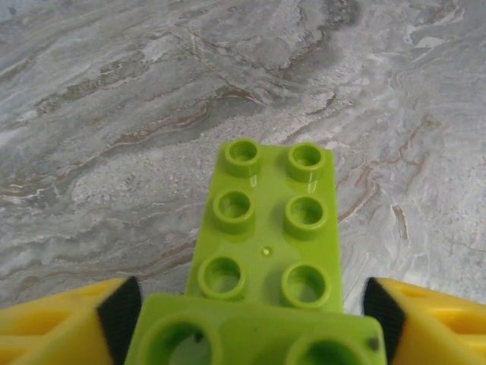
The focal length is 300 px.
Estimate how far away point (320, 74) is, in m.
0.286
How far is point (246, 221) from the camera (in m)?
0.067
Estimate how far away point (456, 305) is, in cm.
7.0
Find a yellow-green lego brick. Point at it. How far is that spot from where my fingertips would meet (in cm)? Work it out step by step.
Where the fingertips would meet: pixel (250, 295), depth ≈ 9.3 cm
Yellow-green lego brick: pixel (267, 247), depth ≈ 6.6 cm
Forward = object depth − fingertip depth = 6.6 − 9.3 = -2.7 cm
Right of the fingertips ≈ 0.3 cm
Down from the fingertips ≈ -2.1 cm
Distance = √(forward² + right² + down²) = √((-2.7)² + 0.3² + (-2.1)²) = 3.4 cm
